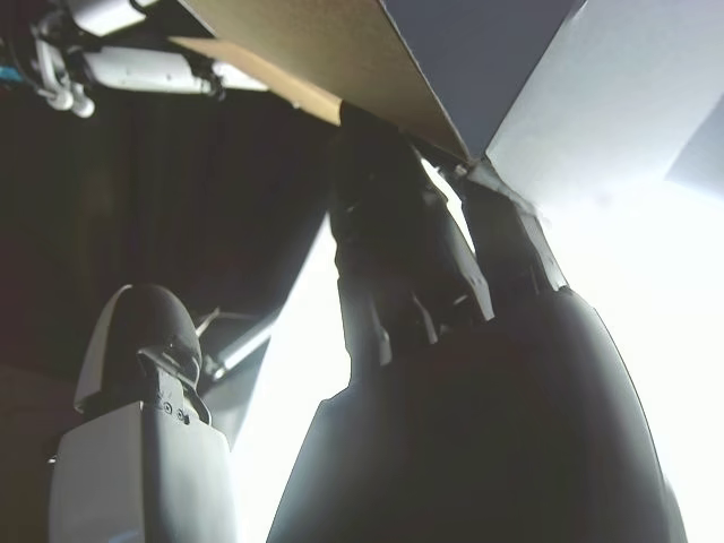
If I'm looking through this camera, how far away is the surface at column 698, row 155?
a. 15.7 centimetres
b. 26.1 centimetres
b
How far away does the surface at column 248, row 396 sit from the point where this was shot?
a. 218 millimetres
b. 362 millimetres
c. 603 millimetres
c
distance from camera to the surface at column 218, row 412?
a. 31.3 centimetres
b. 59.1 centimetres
b
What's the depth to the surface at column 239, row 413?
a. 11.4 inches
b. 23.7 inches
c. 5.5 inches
b
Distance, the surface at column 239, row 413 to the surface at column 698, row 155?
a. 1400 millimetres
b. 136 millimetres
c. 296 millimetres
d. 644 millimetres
d
